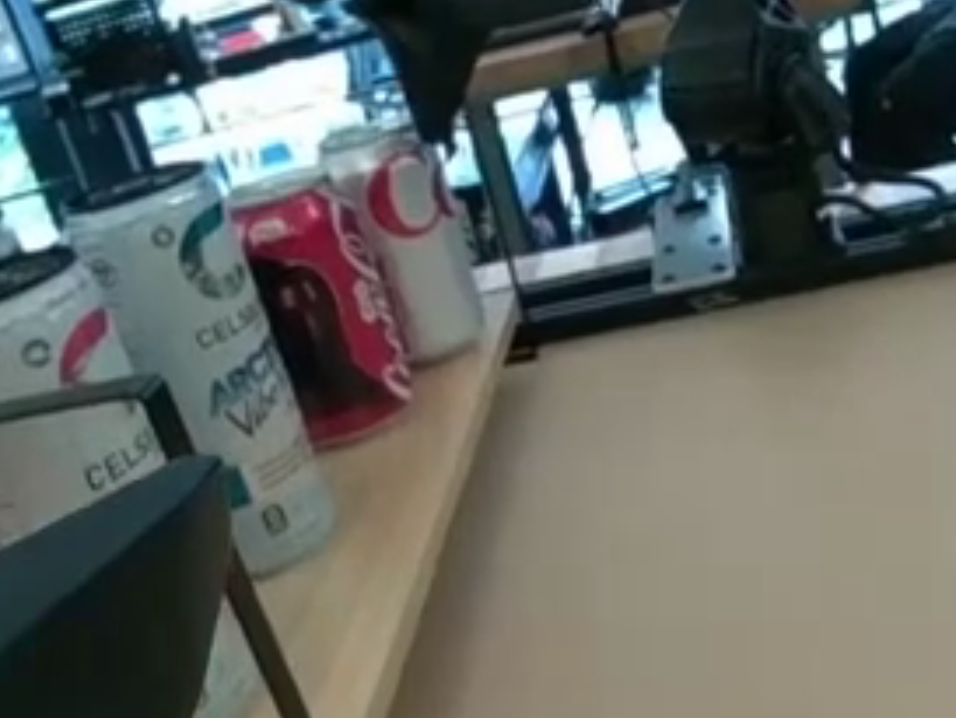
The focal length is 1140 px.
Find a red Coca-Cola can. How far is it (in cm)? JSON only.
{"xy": [330, 313], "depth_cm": 50.8}
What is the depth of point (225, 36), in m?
4.27
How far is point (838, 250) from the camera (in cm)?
68.5
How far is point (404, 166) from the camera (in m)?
0.55
